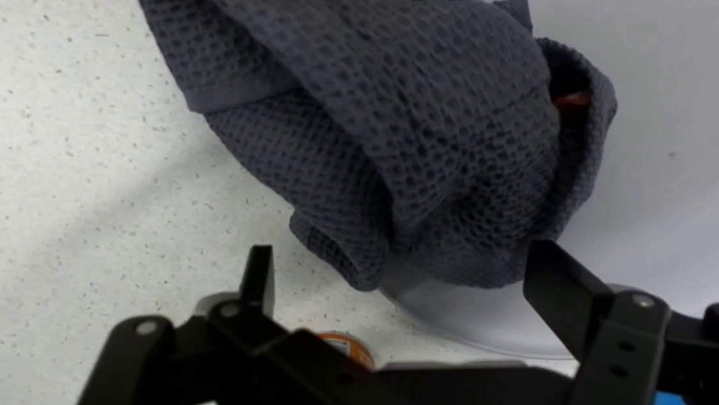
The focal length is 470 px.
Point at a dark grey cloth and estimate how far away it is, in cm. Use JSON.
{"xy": [411, 123], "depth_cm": 13.6}
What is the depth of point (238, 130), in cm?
16.8
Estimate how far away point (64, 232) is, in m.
0.276
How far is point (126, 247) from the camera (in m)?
0.277
